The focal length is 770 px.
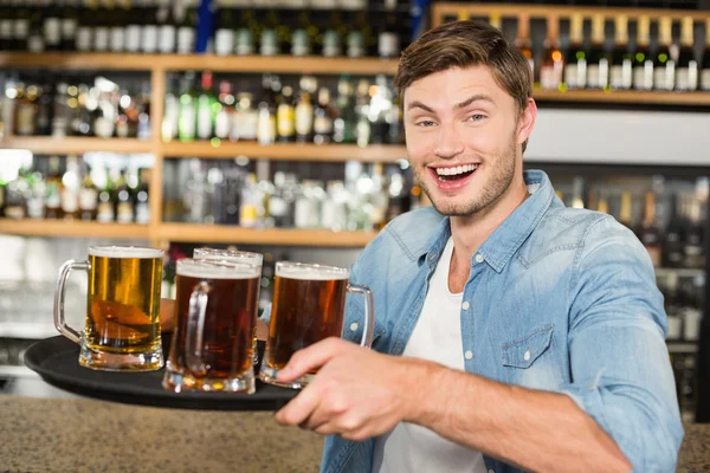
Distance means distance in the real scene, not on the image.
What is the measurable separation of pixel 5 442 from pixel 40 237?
2515 millimetres

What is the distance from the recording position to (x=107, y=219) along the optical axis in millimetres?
3348

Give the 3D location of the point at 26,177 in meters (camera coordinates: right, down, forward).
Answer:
(-1.52, -0.27, 3.58)

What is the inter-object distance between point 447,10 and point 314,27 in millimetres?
659

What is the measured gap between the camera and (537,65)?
347 cm

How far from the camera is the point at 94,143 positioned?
331 cm

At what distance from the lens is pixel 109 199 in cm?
353

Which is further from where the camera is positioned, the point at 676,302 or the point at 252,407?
the point at 676,302

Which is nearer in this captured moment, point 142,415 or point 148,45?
point 142,415

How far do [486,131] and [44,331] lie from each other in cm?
268

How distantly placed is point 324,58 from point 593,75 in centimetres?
114

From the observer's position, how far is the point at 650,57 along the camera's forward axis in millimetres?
3404

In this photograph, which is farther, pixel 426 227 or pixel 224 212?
pixel 224 212

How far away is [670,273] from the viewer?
328 centimetres

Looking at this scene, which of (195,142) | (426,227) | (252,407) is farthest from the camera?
(195,142)

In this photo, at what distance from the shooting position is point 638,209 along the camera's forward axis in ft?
11.4

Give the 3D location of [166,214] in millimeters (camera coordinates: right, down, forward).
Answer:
(-818, -95, 3342)

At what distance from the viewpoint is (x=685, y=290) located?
343 centimetres

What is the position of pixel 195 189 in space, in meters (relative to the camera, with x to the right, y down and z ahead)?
(-0.71, -0.21, 3.44)

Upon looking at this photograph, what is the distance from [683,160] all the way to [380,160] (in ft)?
4.12

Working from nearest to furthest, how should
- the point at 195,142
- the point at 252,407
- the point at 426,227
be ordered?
the point at 252,407
the point at 426,227
the point at 195,142

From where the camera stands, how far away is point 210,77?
3.36 metres

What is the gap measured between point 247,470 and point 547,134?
7.42ft
